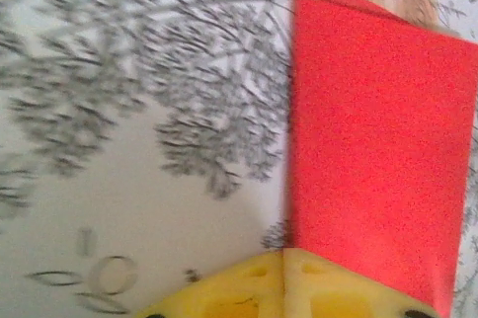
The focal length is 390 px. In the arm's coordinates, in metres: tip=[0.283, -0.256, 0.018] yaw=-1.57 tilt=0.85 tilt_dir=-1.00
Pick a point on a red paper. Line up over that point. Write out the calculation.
Red paper: pixel (386, 87)
Going straight down, the gripper lands at: (272, 266)
Gap right in the image: about 0.046 m
Gap up in the image: about 0.046 m
Image right, in the arm's axes = (cos(yaw), sin(yaw)) = (cos(-1.57), sin(-1.57)) = (0.001, -1.000)
Image up, in the arm's axes = (-sin(yaw), cos(yaw)) = (1.000, 0.001)
Move = gap right * image right + gap up * image up = 0.046 * (0.001, -1.000) + 0.046 * (1.000, 0.001) = (0.046, -0.046) m
Goal = tip + move = (0.283, -0.256) + (0.046, -0.046) = (0.329, -0.302) m
Length of the move = sqrt(0.046^2 + (-0.046)^2) = 0.065 m
Lined up before moving (within 0.02 m)? 0.065 >= 0.02, so no
